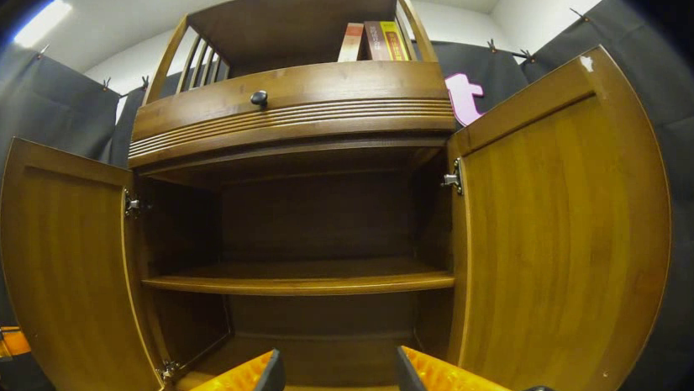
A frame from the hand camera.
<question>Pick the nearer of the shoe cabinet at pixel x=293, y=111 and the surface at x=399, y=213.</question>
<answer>It looks like the shoe cabinet at pixel x=293, y=111 is nearer.</answer>
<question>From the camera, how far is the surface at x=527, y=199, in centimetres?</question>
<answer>Estimated at 21.0 centimetres.</answer>
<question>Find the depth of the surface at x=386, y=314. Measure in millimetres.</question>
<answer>I'd estimate 679 millimetres.</answer>
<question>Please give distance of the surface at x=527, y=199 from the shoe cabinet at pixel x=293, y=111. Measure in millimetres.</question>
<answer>The distance is about 325 millimetres.</answer>
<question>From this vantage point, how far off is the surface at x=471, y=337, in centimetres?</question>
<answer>28.4 centimetres or so.</answer>
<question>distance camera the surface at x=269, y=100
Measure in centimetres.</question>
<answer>Roughly 38.2 centimetres.</answer>
